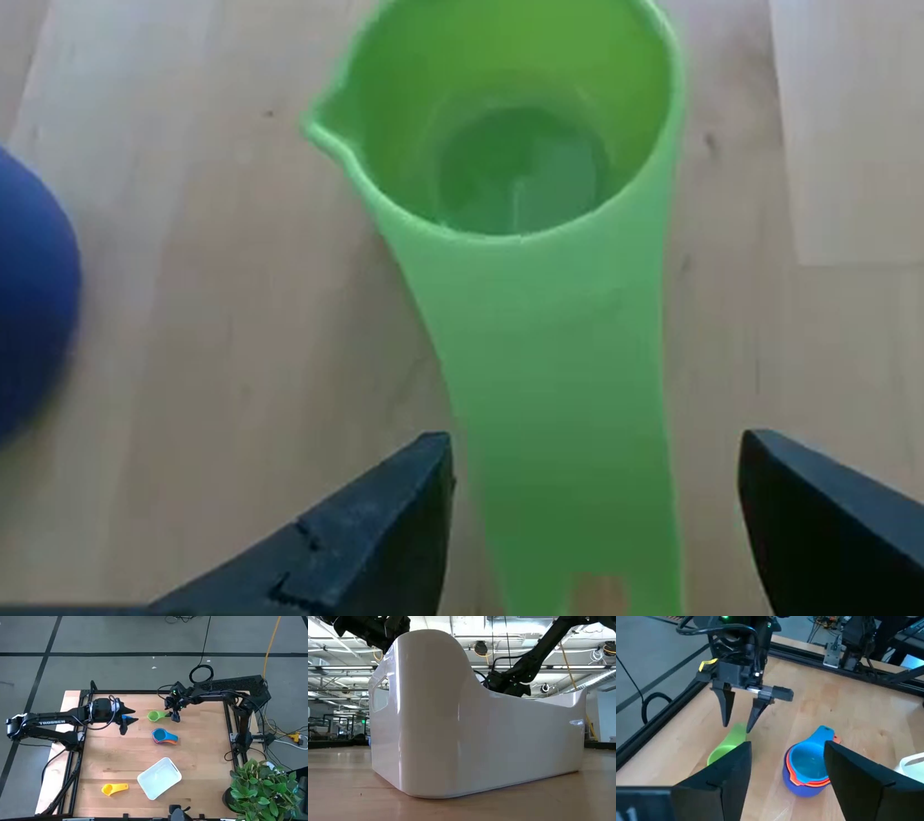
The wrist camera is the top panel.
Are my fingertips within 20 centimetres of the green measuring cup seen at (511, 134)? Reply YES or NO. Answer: YES
